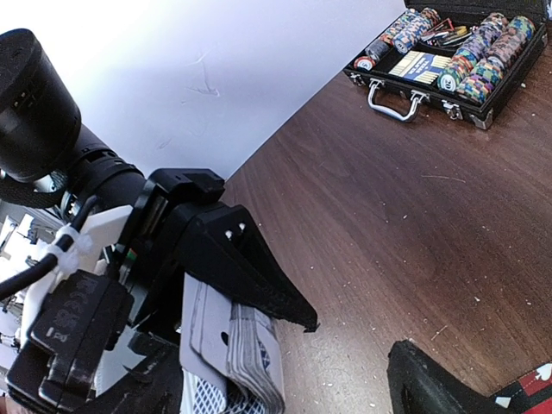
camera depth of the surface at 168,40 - 48.8 cm.
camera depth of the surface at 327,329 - 28.9 cm.
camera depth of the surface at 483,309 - 19.5 cm.
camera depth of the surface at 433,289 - 23.7 cm.
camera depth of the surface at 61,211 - 13.5 cm.
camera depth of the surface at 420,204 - 29.3 cm.
